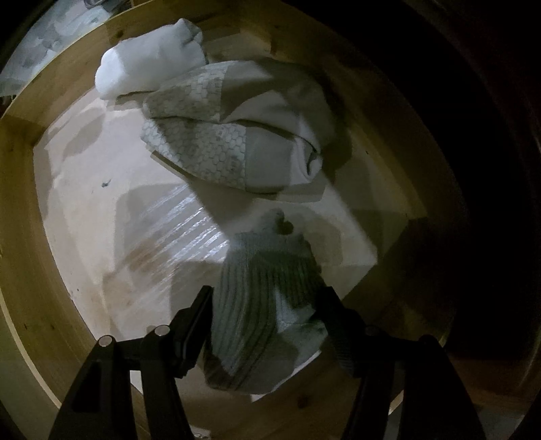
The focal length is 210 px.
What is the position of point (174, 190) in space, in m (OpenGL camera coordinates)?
(-0.058, 0.028, -0.121)

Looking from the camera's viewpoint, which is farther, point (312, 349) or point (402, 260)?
point (402, 260)

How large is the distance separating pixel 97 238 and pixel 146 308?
5.9 centimetres

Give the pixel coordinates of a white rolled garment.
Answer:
[152, 58]

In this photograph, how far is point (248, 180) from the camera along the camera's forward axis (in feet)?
0.404

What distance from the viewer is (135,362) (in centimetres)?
5.7

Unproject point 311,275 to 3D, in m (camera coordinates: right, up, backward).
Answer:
(0.024, -0.022, -0.108)

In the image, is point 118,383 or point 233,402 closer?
point 118,383

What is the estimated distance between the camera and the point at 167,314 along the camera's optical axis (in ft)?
0.367

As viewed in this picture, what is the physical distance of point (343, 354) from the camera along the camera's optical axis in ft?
0.215

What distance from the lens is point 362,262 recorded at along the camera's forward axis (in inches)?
5.48

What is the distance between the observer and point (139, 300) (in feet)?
0.359

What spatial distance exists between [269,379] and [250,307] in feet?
0.131

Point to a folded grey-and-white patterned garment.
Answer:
(237, 135)

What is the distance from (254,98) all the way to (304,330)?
126 mm

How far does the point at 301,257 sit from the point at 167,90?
12.7cm

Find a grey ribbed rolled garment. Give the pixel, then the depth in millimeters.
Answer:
(264,298), 92 millimeters

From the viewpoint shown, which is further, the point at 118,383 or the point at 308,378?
the point at 308,378

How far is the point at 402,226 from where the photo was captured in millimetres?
151

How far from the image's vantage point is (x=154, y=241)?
4.54 inches
